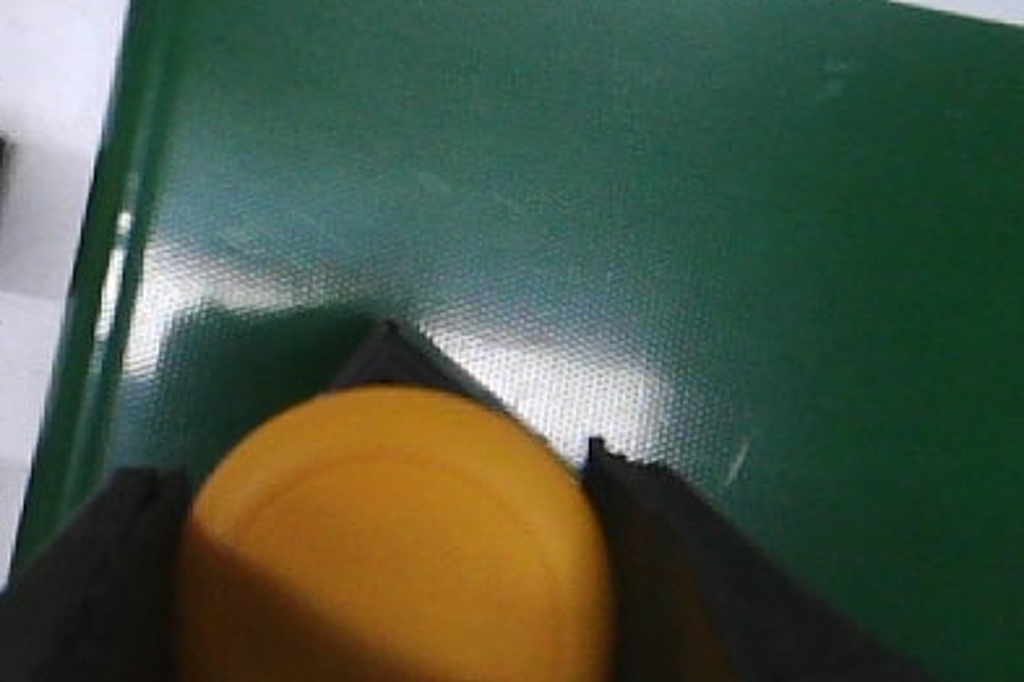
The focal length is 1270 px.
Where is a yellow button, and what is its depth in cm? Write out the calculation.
Position in the image: (392, 579)
Endpoints: (178, 620), (611, 620)
Span in pixels = 611 − 178 = 433 px
Physical span ≈ 3.8 cm
Depth = focal length × physical span / span in pixels = 1270 × 3.8 / 433 = 11.1 cm
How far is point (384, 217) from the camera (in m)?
0.187
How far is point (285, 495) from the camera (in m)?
0.111
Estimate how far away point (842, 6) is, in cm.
19.1
